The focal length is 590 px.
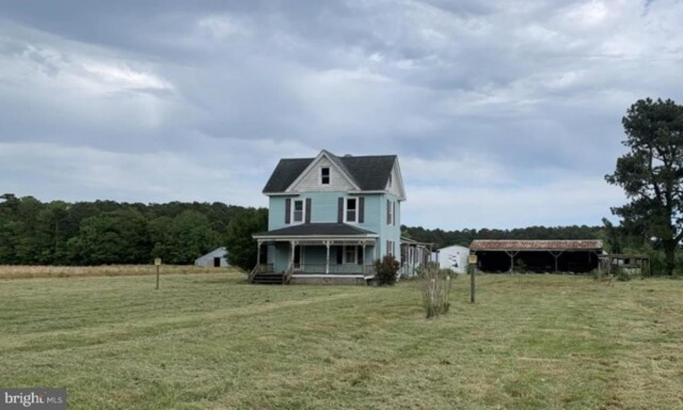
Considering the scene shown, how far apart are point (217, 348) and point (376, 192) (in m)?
25.6

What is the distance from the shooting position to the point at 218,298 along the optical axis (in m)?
20.0

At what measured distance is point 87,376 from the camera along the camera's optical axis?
21.9ft

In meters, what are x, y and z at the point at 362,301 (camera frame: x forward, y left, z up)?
(18.86, -0.68, -3.06)

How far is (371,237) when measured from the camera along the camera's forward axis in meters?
32.3

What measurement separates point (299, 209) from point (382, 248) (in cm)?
550

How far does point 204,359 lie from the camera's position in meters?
8.09

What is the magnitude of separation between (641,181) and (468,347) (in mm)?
38512

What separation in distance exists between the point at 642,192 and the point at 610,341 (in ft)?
123

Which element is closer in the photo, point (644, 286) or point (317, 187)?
point (644, 286)

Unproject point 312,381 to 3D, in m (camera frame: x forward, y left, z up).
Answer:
(7.01, 0.35, -2.08)

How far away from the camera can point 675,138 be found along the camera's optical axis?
41875 mm

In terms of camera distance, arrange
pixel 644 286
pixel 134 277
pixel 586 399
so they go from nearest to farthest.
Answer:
1. pixel 586 399
2. pixel 644 286
3. pixel 134 277

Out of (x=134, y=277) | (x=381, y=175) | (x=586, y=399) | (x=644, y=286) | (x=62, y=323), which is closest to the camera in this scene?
(x=586, y=399)

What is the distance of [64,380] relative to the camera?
6.46 meters

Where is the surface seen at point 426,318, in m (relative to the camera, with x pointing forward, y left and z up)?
(13.80, -1.98, -2.64)

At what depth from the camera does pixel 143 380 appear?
21.9 feet

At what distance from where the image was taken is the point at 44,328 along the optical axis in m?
11.4

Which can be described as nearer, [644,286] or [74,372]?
[74,372]

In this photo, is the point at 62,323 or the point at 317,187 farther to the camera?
the point at 317,187

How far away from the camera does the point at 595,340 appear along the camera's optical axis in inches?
422

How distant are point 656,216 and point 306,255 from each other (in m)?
25.7

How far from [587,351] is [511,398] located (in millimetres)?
3723
